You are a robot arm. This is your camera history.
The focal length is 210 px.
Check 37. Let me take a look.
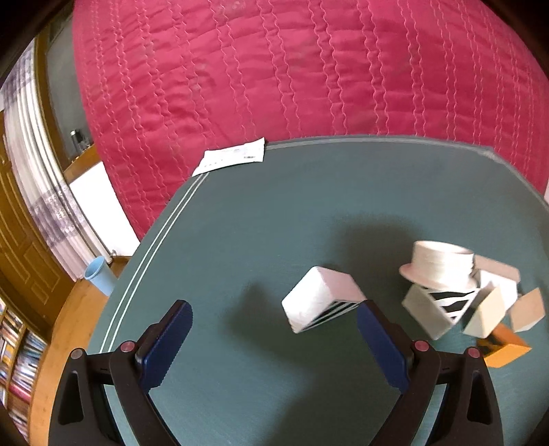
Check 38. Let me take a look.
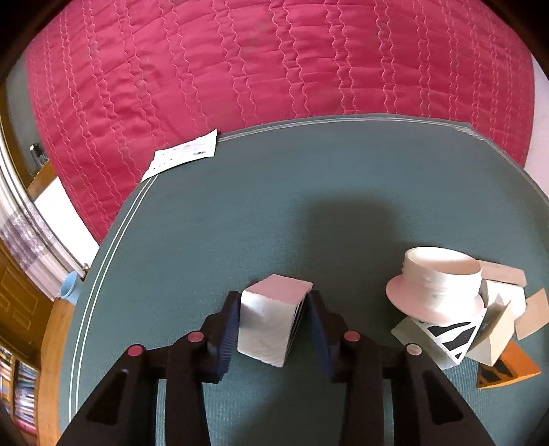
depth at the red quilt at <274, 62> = 11 inches
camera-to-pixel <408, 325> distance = 3 inches
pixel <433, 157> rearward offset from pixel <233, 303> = 5 inches
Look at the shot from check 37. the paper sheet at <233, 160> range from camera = 15 inches
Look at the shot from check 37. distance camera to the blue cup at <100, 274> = 42 inches
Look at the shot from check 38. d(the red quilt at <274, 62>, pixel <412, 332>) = 17 inches
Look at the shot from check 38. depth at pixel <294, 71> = 12 inches
